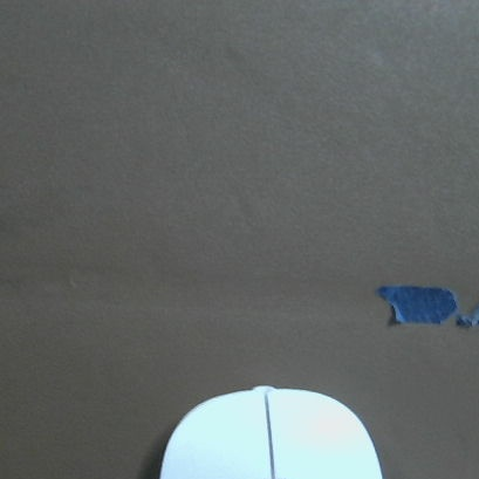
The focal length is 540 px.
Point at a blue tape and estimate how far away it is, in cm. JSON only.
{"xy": [421, 305], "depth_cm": 14.6}
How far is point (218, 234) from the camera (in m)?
0.142
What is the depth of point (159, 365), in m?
0.144
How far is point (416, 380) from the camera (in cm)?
14.8
